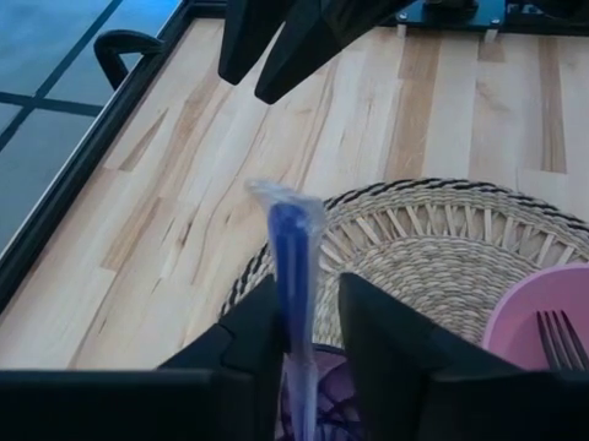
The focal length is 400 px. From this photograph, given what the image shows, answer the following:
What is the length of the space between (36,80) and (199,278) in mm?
2327

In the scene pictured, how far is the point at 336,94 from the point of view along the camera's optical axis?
1.604ft

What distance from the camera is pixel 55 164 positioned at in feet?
5.645

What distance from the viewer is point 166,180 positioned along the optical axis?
0.444 meters

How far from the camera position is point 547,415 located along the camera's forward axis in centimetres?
3.7

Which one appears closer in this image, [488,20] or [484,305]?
[484,305]

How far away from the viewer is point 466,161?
1.360ft

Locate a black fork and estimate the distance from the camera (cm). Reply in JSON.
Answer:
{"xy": [557, 337], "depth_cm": 28.5}

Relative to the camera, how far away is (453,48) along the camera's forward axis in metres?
0.511

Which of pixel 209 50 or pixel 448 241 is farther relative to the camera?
pixel 209 50

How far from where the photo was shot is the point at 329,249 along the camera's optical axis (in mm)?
373

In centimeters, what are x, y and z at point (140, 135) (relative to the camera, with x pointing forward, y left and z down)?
(48.9, 19.3, -10.7)

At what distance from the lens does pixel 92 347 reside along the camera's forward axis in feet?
1.146

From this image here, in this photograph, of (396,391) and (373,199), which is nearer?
(396,391)

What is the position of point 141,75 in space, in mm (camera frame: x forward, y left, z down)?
(536, 210, -199)

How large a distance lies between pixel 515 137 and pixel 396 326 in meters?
0.423

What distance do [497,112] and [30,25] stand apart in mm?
2974

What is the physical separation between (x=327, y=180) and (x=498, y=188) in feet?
0.541
